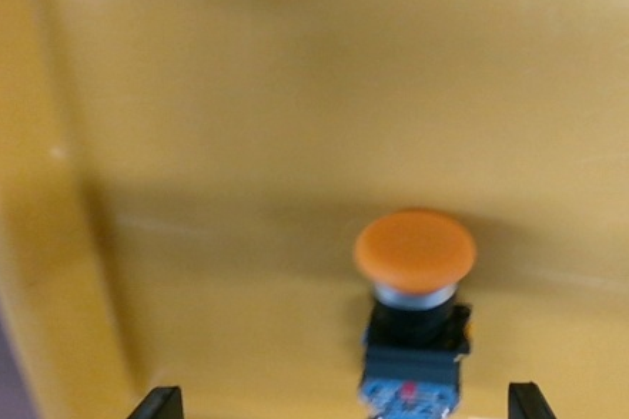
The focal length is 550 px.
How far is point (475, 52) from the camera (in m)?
0.171
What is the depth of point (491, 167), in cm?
18.7
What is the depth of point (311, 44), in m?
0.177
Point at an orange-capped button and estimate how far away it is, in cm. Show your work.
Position in the image: (412, 251)
Opposite edges: (354, 252), (475, 252)
Size in the image = 475 - 354 = 121 px
Real size: about 3.9 cm
Depth = focal length * real size / size in the image = 550 * 3.9 / 121 = 17.7 cm
